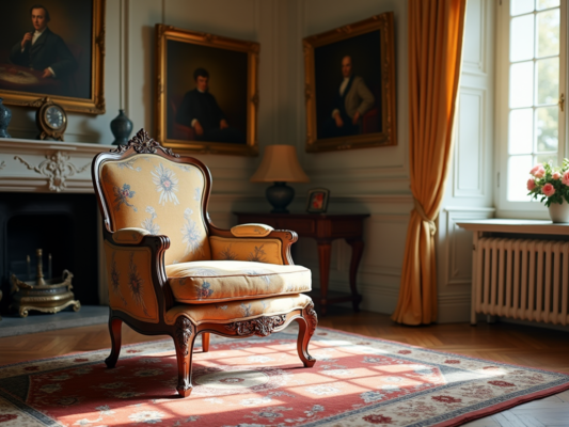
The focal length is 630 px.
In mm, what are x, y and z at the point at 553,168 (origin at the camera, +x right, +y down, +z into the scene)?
(1653, -279, 3832)

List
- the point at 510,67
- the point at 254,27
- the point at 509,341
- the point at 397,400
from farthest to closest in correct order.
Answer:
the point at 254,27
the point at 510,67
the point at 509,341
the point at 397,400

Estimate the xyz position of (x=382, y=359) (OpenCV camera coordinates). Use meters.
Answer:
(0.50, 0.74, 3.20)

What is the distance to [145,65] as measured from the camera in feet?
15.7

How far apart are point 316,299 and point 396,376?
1734mm

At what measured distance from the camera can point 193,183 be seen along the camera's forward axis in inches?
134

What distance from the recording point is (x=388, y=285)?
4642 millimetres

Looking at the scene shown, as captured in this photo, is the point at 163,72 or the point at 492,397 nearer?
the point at 492,397

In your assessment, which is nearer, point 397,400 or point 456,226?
point 397,400

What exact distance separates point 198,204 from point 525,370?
72.8 inches

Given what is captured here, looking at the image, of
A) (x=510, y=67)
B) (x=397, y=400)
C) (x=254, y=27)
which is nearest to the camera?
(x=397, y=400)

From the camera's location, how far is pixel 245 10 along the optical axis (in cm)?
533

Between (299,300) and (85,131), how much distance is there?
2354mm

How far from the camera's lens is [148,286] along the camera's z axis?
2666 millimetres

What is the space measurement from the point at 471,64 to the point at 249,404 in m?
2.95

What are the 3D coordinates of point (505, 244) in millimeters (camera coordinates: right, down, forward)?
(1418, 202, 4008)

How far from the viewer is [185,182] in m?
3.36

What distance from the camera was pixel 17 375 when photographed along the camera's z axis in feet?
9.51

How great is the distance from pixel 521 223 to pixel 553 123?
760 millimetres

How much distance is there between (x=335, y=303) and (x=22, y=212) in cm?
237

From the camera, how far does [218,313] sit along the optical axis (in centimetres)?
265

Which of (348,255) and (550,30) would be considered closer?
(550,30)

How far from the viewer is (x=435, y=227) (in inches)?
167
